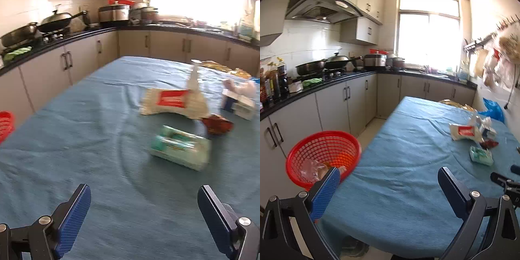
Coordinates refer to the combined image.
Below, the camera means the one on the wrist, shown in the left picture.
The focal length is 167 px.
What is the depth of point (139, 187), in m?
0.201
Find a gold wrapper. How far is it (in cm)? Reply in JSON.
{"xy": [223, 68], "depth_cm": 85.8}
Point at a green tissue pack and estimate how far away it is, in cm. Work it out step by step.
Location: (180, 148)
Opposite edges: (154, 138), (209, 157)
Apparent size = √((209 - 154)² + (157 - 138)²) = 58 px
Physical size ≈ 8.0 cm
Distance = focal length · physical size / apparent size = 167 · 8.0 / 58 = 23.0 cm
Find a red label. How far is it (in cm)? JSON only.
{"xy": [171, 103], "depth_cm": 30.0}
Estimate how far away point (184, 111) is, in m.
0.289
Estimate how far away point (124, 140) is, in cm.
26.2
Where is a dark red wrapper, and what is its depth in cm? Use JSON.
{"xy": [217, 123], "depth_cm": 25.4}
